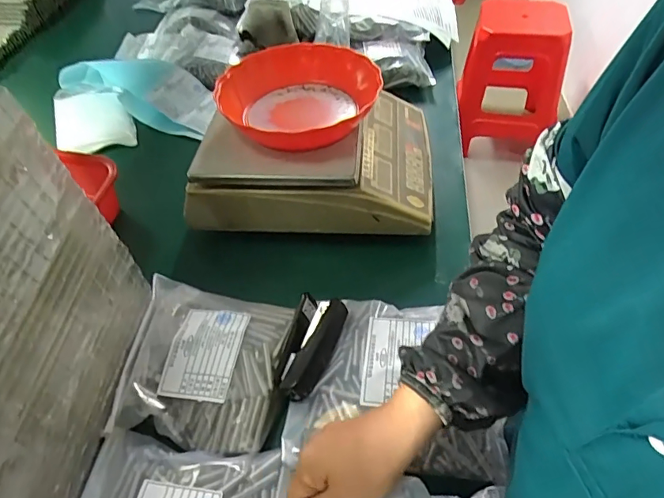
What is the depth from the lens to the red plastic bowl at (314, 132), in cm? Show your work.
Edge pixels: (213, 92), (380, 92)
Physical span across the view ~ 21.3 cm
Span in the image = 380 - 213 = 167 px
Focal length ~ 470 px
Distance = focal length * physical span / span in the image = 470 * 21.3 / 167 = 59.9 cm
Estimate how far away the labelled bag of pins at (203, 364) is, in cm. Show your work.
Edge pixels: (126, 360), (284, 401)
Physical span across the view ~ 16.6 cm
Span in the image = sqrt((284 - 126)**2 + (401 - 360)**2) = 163 px
Distance = focal length * physical span / span in the image = 470 * 16.6 / 163 = 47.9 cm
